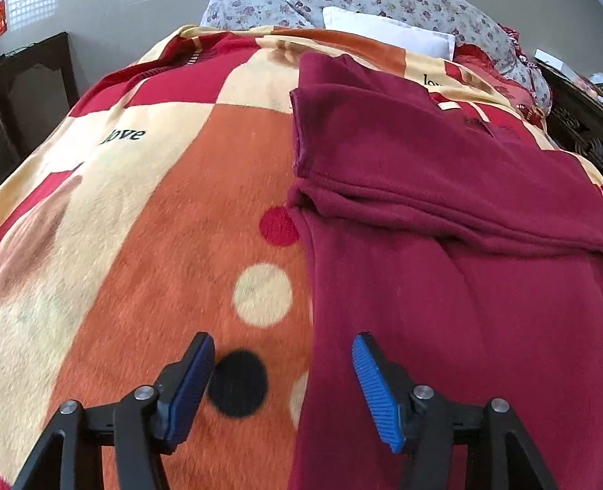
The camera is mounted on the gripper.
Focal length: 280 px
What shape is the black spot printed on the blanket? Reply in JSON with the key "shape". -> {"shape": "circle"}
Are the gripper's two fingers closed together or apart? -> The two fingers are apart, with nothing held between them.
The maroon garment at [443, 276] is how far from the camera? Roughly is fine. -> approx. 15cm
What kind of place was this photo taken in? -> A bedroom, over a bed
Is it the case that the point at [468, 156] lies farther from the camera than the point at [91, 101]? (yes/no) -> no
